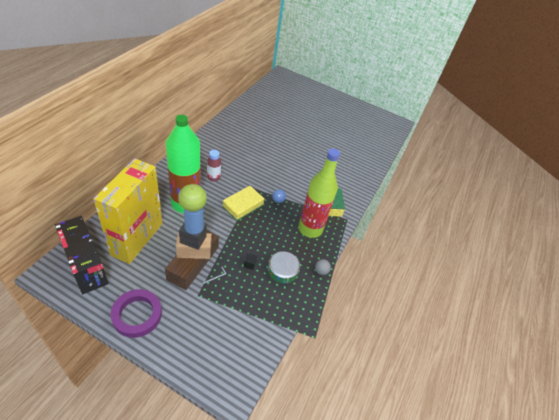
Estimate the distance between the camera and point (97,260).
[a] 96.6 cm [b] 137.2 cm [c] 194.8 cm
a

What is the direct line distance between point (97,260) and the box at (81,255)?
[a] 11.4 cm [b] 4.1 cm [c] 19.0 cm [d] 6.8 cm
b

please estimate depth for the box at (81,255)
[a] 45.1 cm [b] 96.9 cm
b

Quick one: the bottle at (182,159) or point (80,336), which is farther out from the camera?
[a] point (80,336) [b] the bottle at (182,159)
a

Need depth of point (161,40) from the camera.
[a] 54.0 cm [b] 113.3 cm [c] 25.7 cm
b

Kindly provide the distance between the bottle at (182,159) and point (161,40).
[a] 35.3 cm [b] 7.6 cm [c] 16.4 cm
a

Which is farther out, point (233,162) or point (114,215)?
[a] point (114,215) [b] point (233,162)
b

Say the depth of the ball at (322,267).
[a] 353.9 cm [b] 198.3 cm [c] 111.1 cm
c

